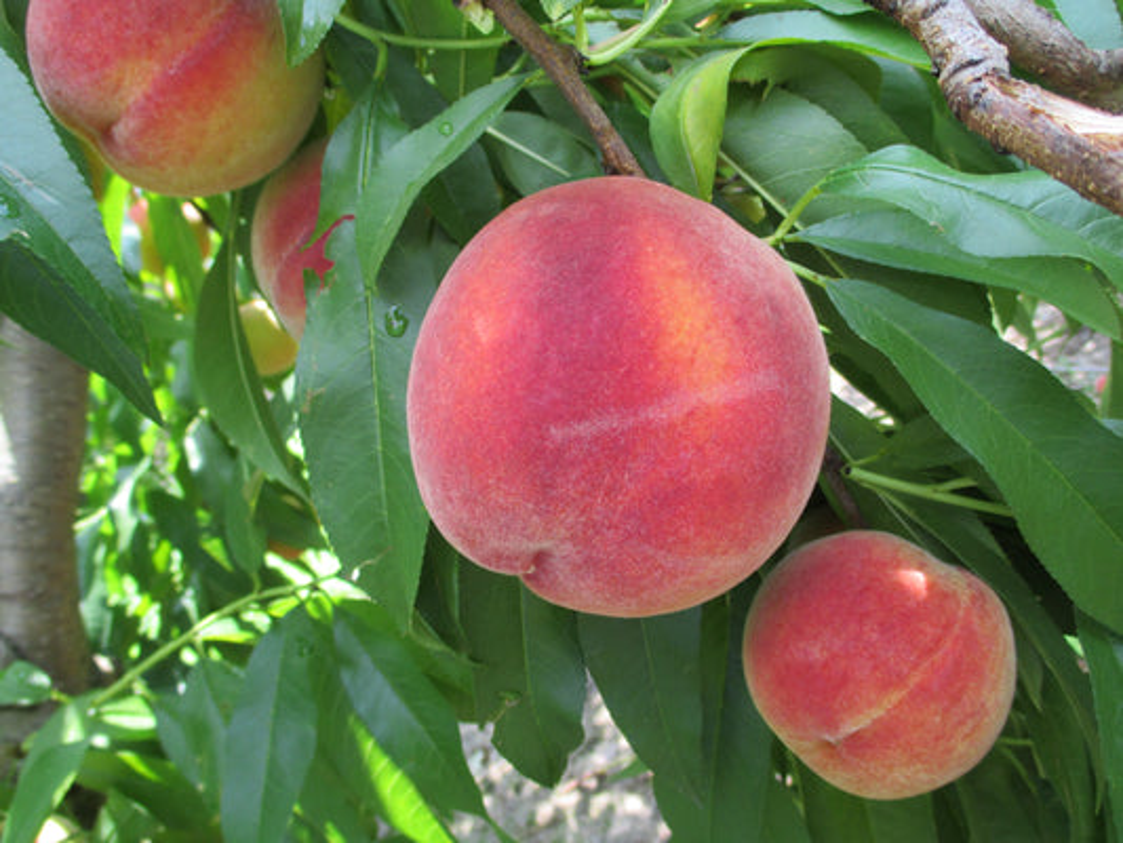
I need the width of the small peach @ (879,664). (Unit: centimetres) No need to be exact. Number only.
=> 6
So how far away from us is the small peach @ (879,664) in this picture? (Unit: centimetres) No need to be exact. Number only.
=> 32
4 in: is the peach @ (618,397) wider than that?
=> No
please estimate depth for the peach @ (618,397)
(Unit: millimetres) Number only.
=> 263
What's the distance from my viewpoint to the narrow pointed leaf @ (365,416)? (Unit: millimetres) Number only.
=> 314
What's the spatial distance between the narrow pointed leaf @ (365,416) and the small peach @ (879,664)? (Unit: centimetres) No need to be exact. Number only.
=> 12
